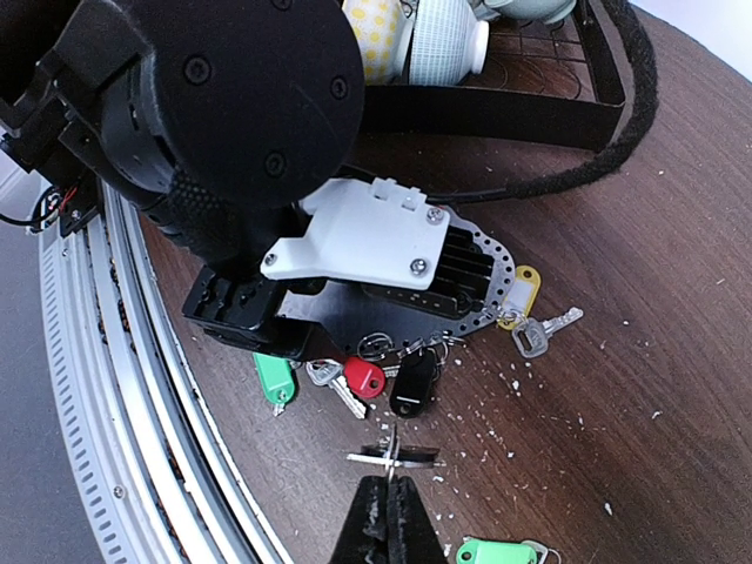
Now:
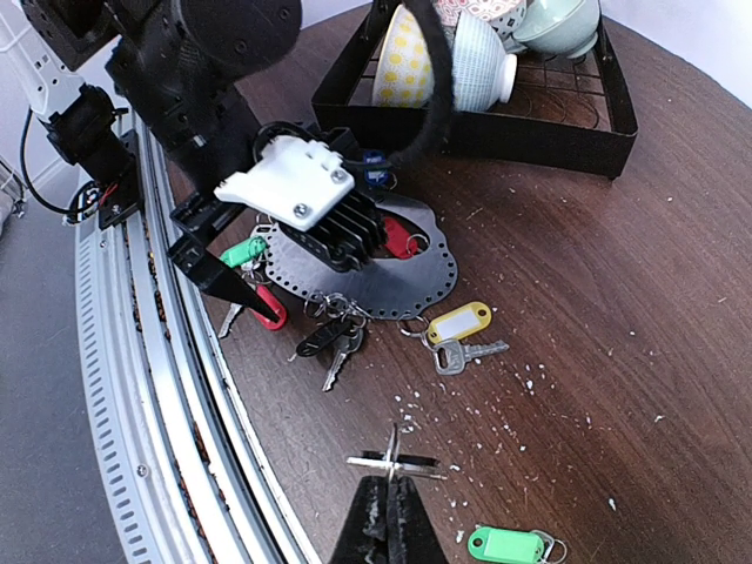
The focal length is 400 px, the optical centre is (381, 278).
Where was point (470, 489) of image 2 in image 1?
[456, 500]
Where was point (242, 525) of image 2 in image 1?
[223, 544]
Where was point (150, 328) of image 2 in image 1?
[116, 340]
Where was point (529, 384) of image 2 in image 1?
[515, 385]
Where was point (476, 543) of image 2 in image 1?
[465, 557]
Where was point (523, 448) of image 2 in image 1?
[511, 454]
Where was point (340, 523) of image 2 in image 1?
[321, 540]
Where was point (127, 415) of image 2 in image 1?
[99, 434]
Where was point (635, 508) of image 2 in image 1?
[632, 511]
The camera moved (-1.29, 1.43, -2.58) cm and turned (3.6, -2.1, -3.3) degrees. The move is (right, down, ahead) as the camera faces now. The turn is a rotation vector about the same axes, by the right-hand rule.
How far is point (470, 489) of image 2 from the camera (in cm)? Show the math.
Same point in image 1: (456, 500)
Lens distortion: too large to triangulate
Depth ≈ 22.8 cm
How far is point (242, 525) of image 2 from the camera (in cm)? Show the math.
Same point in image 1: (223, 544)
Lens distortion: too large to triangulate
Depth ≈ 23.5 cm
